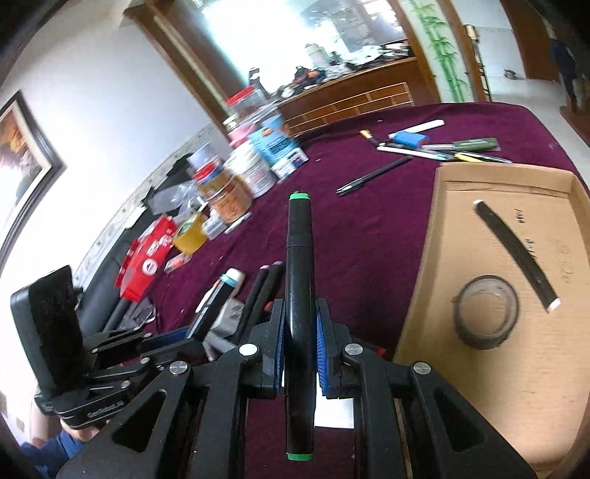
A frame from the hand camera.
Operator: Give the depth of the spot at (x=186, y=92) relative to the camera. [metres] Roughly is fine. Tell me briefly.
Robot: The distance from the camera to the spot at (x=186, y=92) is 1.34 m.
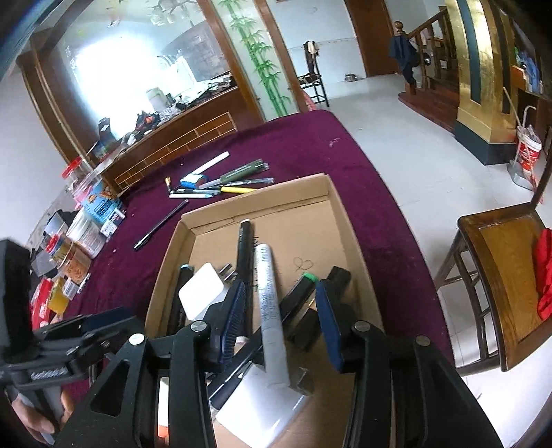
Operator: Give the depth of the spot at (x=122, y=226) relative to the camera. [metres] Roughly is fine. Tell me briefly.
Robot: The distance from the camera to the spot at (x=122, y=226) is 0.45 m.
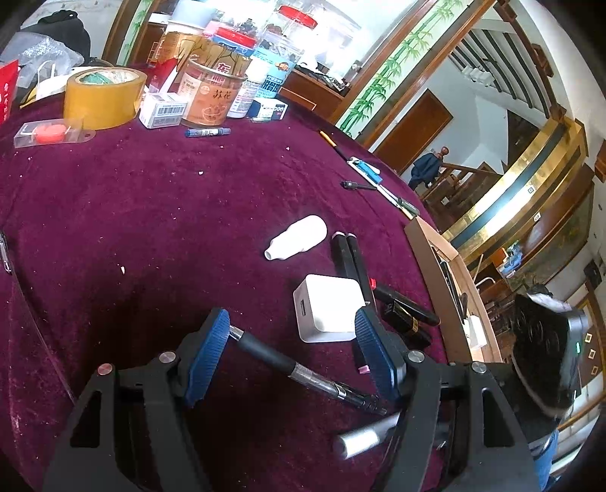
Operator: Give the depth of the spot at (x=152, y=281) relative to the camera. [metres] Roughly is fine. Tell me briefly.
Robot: The distance from the camera to the spot at (x=152, y=281) is 0.12 m.
